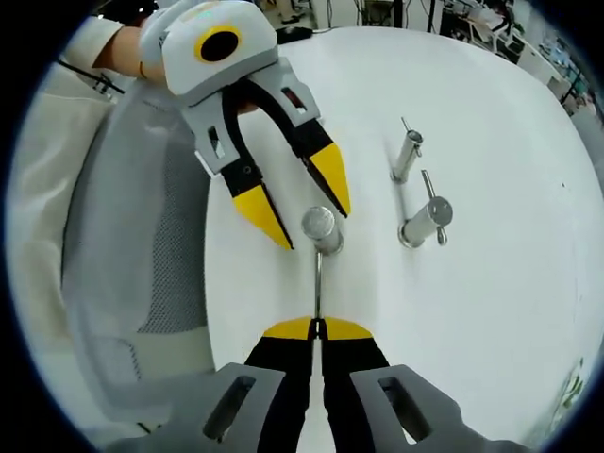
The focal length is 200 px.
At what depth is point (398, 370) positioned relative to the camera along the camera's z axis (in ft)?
0.17

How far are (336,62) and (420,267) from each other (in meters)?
0.33

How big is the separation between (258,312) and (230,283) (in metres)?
0.04

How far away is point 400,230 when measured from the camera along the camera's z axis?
163 millimetres

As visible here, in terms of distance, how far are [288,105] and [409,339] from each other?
207 millimetres

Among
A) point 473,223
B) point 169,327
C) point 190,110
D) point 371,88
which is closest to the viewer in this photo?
point 190,110

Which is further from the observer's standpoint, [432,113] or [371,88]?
[371,88]

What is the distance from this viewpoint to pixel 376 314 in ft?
0.50

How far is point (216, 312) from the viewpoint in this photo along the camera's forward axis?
6.98 inches

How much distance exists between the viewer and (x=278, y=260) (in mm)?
180

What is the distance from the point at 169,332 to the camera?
0.17 m

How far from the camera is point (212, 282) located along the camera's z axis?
0.19 m

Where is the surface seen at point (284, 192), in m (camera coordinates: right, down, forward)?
(-0.027, -0.037, 0.195)

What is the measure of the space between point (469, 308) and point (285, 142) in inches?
10.26

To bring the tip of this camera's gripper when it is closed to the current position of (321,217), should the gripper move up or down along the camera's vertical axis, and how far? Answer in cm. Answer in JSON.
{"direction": "up", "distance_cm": 6.9}

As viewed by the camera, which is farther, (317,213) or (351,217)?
(351,217)

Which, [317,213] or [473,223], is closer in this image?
[317,213]

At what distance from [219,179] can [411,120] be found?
0.796 ft

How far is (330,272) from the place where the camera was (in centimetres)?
16.9

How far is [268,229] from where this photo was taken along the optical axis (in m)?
0.12

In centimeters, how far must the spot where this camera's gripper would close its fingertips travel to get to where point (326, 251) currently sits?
5.6

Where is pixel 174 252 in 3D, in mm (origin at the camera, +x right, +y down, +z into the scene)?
(-174, 28, 208)

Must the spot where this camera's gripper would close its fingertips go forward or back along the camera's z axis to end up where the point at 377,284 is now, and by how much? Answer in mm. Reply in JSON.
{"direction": "forward", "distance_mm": 34}

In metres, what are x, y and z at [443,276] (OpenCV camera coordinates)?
(0.118, 0.041, 0.149)

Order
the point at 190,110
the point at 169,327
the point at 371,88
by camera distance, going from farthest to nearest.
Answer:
1. the point at 371,88
2. the point at 169,327
3. the point at 190,110

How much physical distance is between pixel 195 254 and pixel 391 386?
258 mm

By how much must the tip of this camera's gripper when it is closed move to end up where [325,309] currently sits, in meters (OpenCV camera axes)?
(0.007, 0.006, 0.036)
